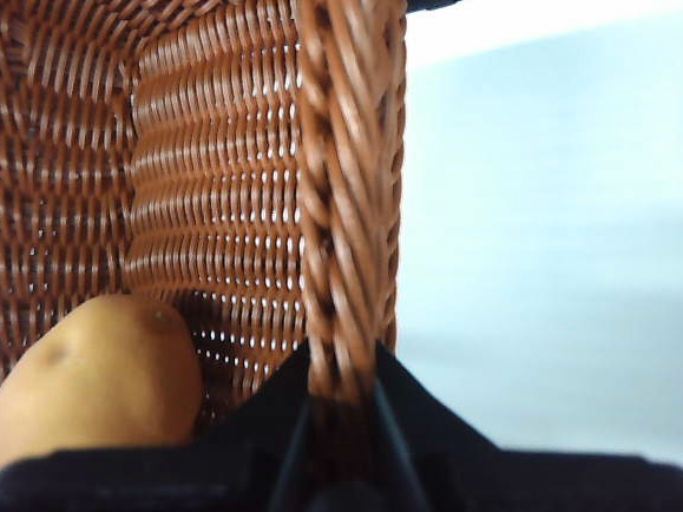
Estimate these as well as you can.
Of the two, the spot at (609, 336) and the spot at (52, 244), the one nearest the camera is the spot at (52, 244).
Of the two, the spot at (35, 107) and the spot at (378, 113), the one nearest the camera is the spot at (378, 113).
The depth at the spot at (199, 409) is 20.8 centimetres.
